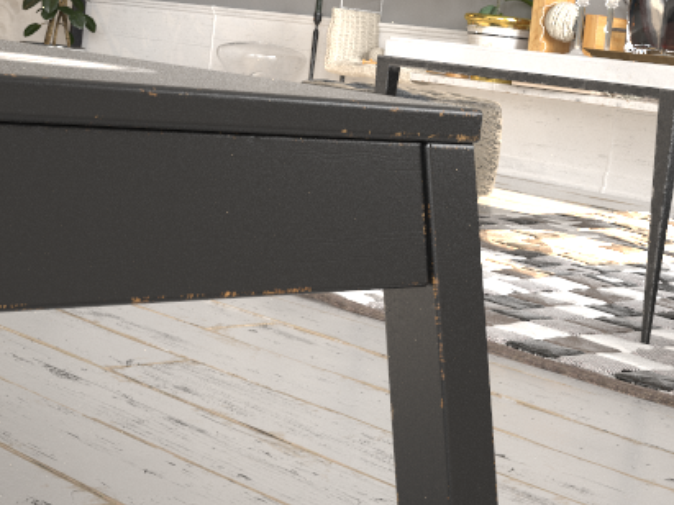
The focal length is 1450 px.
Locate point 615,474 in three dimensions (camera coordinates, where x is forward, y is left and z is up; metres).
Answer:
(1.81, -0.34, -0.27)

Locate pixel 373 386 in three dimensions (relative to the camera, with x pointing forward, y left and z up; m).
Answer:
(2.12, -0.05, -0.19)

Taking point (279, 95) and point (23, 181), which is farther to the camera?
point (279, 95)

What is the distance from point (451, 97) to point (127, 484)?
340cm

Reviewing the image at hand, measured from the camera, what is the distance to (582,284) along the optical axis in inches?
126

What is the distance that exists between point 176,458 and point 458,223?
979 millimetres

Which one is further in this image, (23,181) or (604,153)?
(604,153)

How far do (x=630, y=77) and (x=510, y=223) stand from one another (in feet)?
5.20

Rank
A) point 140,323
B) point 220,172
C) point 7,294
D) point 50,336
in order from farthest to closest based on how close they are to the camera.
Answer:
point 140,323 → point 50,336 → point 220,172 → point 7,294

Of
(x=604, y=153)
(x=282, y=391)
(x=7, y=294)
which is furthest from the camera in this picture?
(x=604, y=153)

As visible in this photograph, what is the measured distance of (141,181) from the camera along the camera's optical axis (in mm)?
611

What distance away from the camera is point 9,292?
1.86 ft

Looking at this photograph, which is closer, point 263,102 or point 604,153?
point 263,102

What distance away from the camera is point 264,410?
191cm

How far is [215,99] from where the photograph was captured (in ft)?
2.05

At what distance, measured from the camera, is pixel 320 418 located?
1905 millimetres

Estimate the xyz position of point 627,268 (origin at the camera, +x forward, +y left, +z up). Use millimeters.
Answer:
(3536, -702, -36)

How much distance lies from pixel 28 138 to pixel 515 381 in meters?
1.74

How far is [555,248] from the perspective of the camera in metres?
3.70

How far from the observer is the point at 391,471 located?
67.6 inches

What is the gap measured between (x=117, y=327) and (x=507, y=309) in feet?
2.69

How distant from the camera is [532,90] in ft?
18.8

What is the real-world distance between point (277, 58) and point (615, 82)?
4241mm
